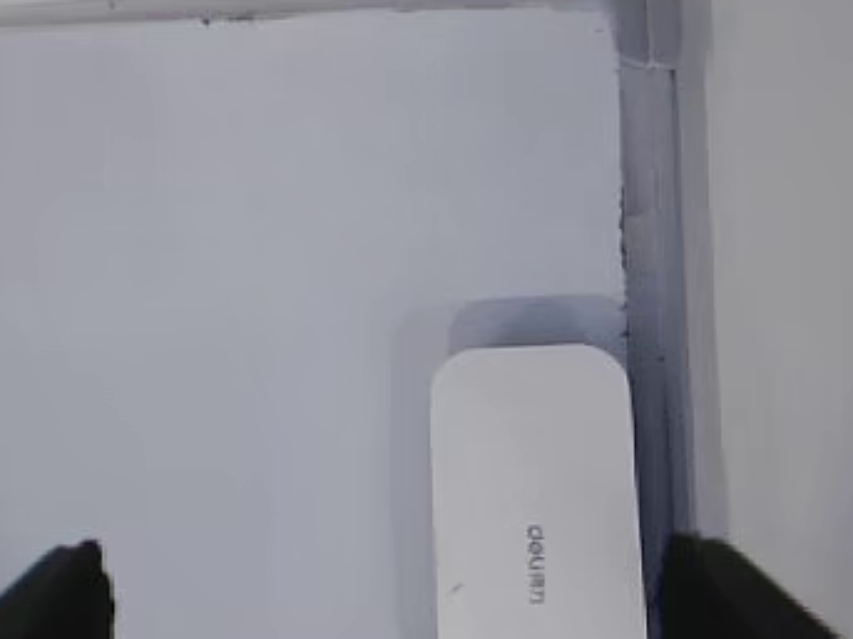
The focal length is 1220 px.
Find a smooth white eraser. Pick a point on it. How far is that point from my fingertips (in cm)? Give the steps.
Where the fingertips would meet: at (379, 618), depth ≈ 12.1 cm
Smooth white eraser: at (530, 421), depth ≈ 36.9 cm
Ahead = object depth - fingertip depth = 36.9 - 12.1 = 24.8 cm
Right of the fingertips ≈ 4.3 cm
Down from the fingertips ≈ -0.8 cm
Distance = √(ahead² + right² + down²) = √(24.8² + 4.3² + (-0.8)²) = 25.2 cm
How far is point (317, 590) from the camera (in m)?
0.40
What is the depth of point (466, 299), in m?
0.41
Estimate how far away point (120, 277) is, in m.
0.42
